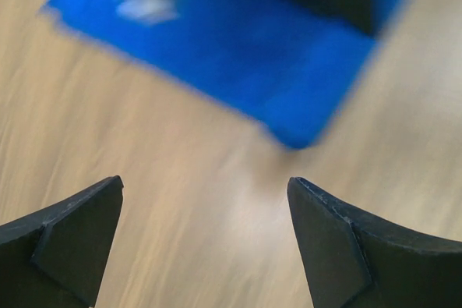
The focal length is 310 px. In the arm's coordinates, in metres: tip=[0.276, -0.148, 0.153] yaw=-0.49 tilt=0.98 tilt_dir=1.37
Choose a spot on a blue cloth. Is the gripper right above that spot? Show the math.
Blue cloth: at (279, 62)
Going straight down, the gripper lands at: (271, 171)
Gap right in the image ≈ 0.015 m
Gap up in the image ≈ 0.092 m
Image right, in the arm's axes = (cos(yaw), sin(yaw)) = (cos(-0.49), sin(-0.49)) = (0.882, -0.471)
Image up, in the arm's axes = (-sin(yaw), cos(yaw)) = (0.471, 0.882)
Move = gap right × image right + gap up × image up = 0.015 × (0.882, -0.471) + 0.092 × (0.471, 0.882) = (0.057, 0.074) m
Target = tip + move = (0.276, -0.148) + (0.057, 0.074) = (0.333, -0.074) m
Length of the move = √(0.057² + 0.074²) = 0.093 m
Lined up (within 0.02 m)? 0.093 ≥ 0.02, so no
